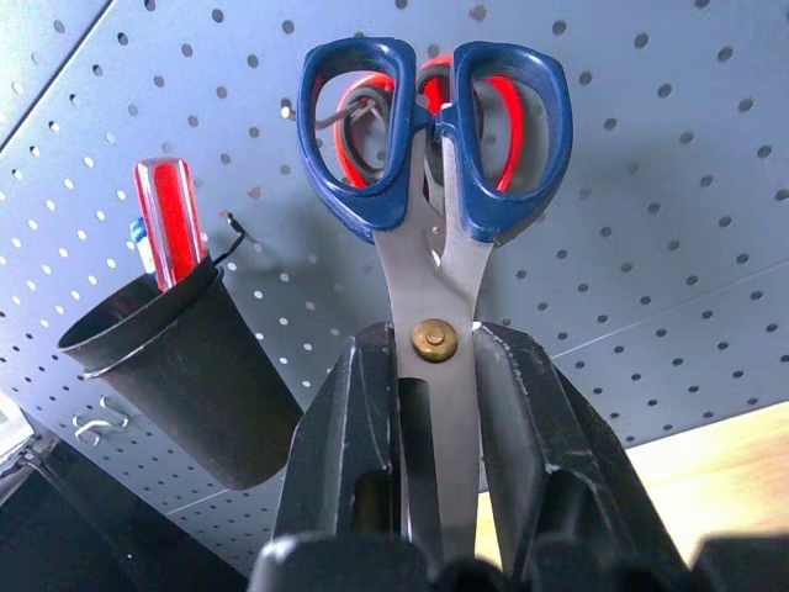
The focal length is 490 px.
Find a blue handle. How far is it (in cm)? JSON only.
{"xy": [371, 209], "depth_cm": 10.4}
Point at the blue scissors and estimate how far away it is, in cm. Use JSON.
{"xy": [434, 276], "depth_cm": 10.1}
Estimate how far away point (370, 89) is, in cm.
22.4
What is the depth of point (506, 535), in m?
0.07
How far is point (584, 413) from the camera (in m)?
0.07
